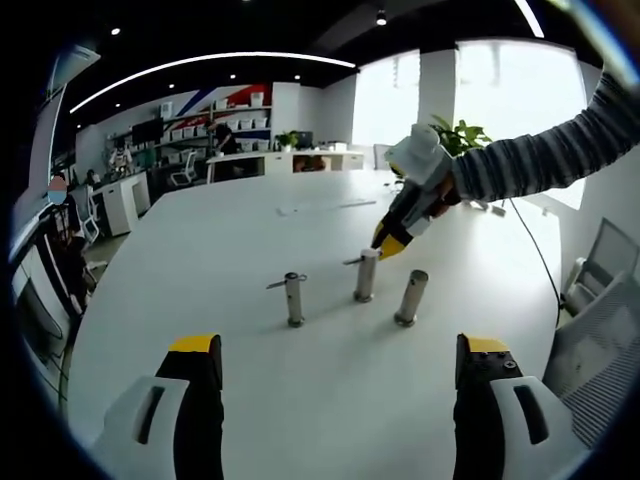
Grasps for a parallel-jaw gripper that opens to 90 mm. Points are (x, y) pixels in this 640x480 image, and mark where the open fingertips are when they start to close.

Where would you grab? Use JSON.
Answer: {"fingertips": [[341, 279], [384, 268]]}

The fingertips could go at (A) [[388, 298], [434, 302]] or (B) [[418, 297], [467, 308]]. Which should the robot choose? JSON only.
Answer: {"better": "A", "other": "finger_hits_object"}

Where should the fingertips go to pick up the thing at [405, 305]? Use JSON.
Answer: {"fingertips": [[382, 290], [441, 304]]}

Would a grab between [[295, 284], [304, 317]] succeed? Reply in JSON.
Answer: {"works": true}

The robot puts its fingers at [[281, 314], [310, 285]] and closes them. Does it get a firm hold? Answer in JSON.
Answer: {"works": true}

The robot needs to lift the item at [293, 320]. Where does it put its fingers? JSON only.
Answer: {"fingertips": [[280, 290], [305, 313]]}

